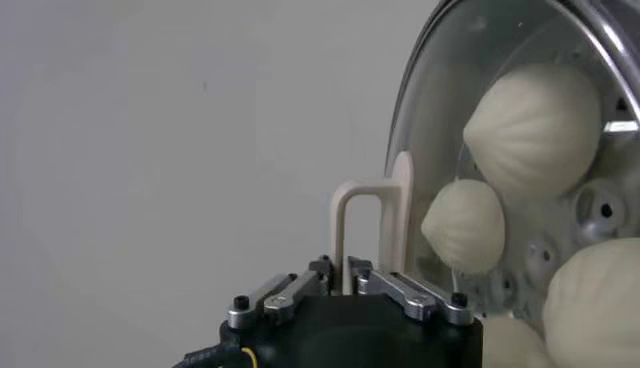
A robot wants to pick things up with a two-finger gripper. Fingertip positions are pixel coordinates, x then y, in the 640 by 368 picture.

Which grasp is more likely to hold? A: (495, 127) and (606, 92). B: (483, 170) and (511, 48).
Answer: A

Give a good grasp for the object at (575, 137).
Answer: [[505, 190], [588, 70]]

